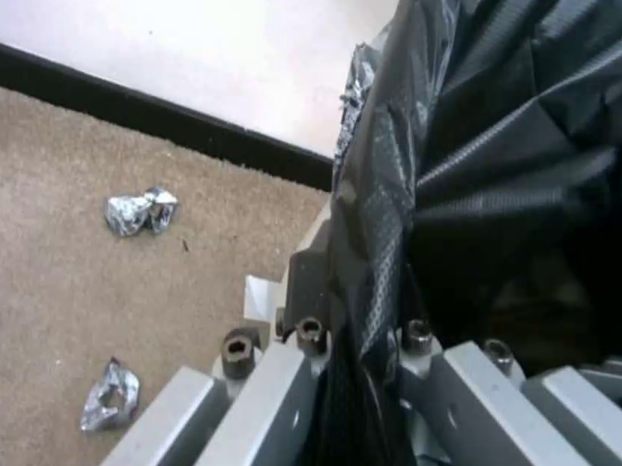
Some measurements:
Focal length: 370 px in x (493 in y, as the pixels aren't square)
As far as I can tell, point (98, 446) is 36.8cm from the camera.
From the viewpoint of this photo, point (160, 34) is 49.6cm away.
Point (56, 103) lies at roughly 53.5cm from the camera.
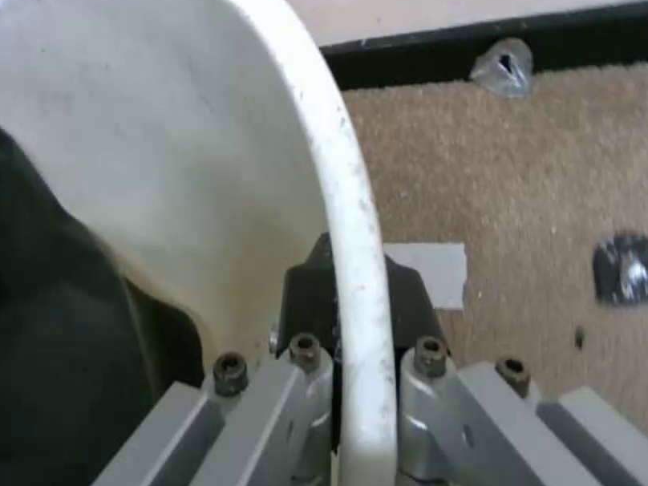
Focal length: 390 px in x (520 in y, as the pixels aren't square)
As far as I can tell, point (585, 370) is 31.7cm from the camera.
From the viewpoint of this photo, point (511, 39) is 38.0cm away.
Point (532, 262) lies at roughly 35.1cm from the camera.
